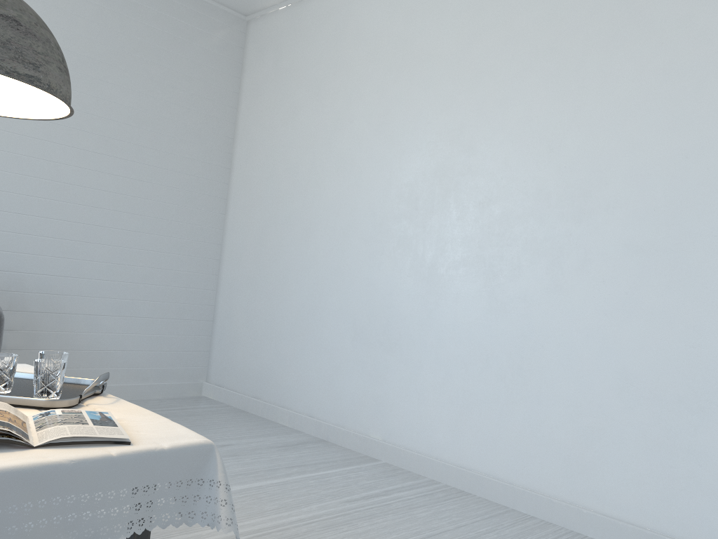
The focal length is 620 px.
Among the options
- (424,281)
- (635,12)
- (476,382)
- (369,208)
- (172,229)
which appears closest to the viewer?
(635,12)

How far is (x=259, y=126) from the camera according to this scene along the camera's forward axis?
5.76m

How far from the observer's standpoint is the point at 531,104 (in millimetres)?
3787

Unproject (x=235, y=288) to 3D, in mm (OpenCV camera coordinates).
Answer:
(-1153, 68, 5792)

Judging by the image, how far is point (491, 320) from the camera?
385 centimetres

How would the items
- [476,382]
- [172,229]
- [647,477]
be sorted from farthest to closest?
[172,229]
[476,382]
[647,477]

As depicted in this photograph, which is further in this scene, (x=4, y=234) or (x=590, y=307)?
(x=4, y=234)

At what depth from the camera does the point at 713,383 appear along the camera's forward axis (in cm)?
297

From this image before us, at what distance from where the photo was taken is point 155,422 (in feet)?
5.96

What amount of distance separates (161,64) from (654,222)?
4.27 metres

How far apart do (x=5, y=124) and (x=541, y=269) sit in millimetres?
3979

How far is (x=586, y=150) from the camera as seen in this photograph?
3.52 meters

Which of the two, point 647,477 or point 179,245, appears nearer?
point 647,477

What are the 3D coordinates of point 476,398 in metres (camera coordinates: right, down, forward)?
(0.73, 0.74, 3.88)

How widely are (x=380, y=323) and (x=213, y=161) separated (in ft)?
8.30

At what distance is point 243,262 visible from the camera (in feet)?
18.8

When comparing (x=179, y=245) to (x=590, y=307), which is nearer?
(x=590, y=307)

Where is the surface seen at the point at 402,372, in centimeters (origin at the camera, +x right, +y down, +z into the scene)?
(30, 63, 431)

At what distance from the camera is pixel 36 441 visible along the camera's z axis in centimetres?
146

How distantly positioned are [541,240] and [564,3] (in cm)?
142

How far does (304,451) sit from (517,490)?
1502mm

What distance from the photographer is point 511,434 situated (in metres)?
3.69

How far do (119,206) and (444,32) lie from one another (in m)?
3.00
